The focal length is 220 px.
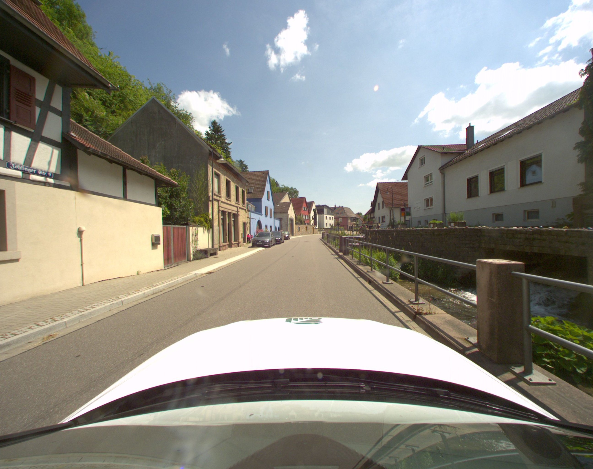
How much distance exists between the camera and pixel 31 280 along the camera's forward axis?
4763 millimetres

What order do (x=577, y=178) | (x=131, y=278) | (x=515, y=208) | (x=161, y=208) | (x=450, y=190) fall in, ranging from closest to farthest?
1. (x=131, y=278)
2. (x=161, y=208)
3. (x=577, y=178)
4. (x=515, y=208)
5. (x=450, y=190)

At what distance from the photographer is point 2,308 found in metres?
4.23

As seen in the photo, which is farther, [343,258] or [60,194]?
[343,258]

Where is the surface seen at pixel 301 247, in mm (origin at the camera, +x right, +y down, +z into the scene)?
(82, 1344, 20679)

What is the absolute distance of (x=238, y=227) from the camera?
2172 cm

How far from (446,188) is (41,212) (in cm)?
2791

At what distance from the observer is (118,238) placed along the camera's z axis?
7.21m

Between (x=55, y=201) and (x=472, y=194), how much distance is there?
98.0 feet

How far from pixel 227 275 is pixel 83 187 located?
482 cm

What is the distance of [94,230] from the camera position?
6.31 m

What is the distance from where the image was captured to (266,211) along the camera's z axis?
3643cm

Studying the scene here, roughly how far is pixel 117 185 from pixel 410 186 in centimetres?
3185

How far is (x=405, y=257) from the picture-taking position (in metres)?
10.7

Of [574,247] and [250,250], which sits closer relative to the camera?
[574,247]

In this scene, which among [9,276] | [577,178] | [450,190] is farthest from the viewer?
[450,190]

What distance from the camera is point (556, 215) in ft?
41.4

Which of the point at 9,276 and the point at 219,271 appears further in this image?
the point at 219,271

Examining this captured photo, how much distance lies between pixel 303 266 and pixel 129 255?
661cm

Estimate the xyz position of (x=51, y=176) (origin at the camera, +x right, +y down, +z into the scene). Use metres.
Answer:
(-6.05, -1.36, 5.38)

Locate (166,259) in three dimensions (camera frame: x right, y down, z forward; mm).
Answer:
(-6174, 1177, 10202)

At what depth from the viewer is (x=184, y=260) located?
1195cm

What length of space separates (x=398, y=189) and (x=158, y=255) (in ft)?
132
